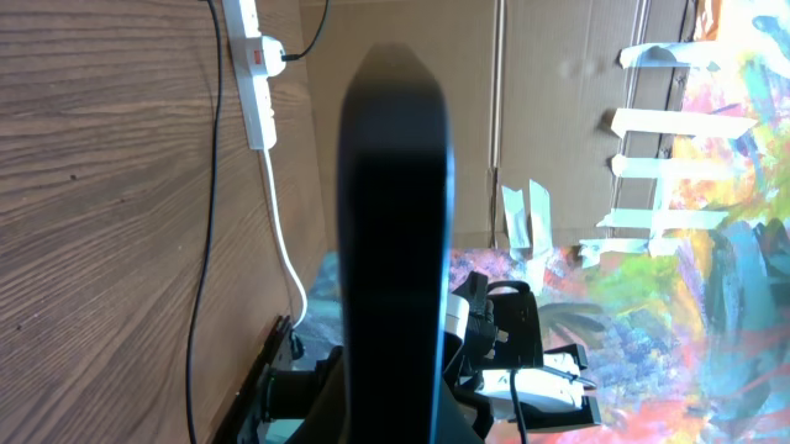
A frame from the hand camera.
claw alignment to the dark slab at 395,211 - 0 inches to the right / 2 inches up
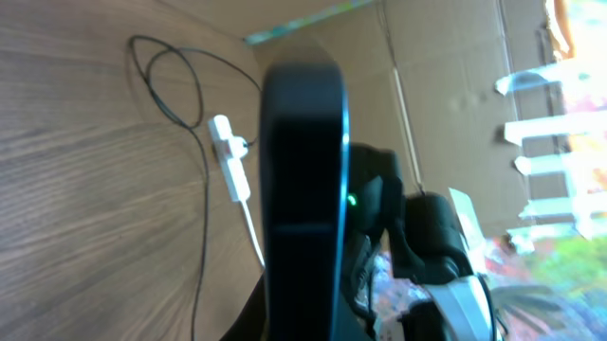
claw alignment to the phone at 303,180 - 0 inches to the right / 2 inches up
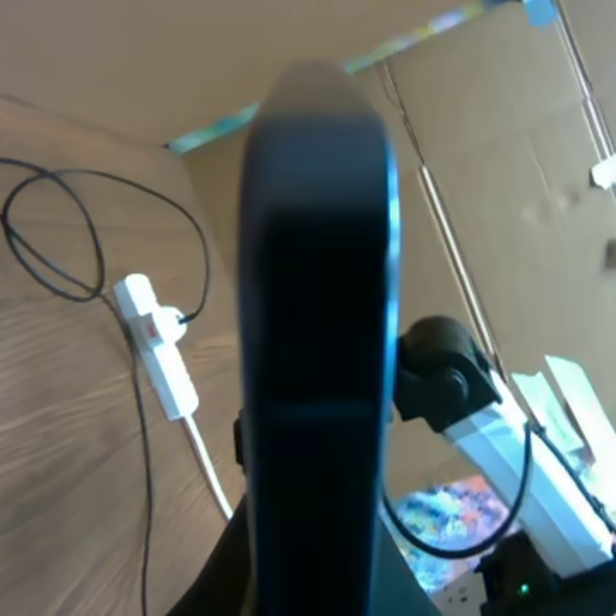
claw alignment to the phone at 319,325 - 0 inches to the right / 2 inches up
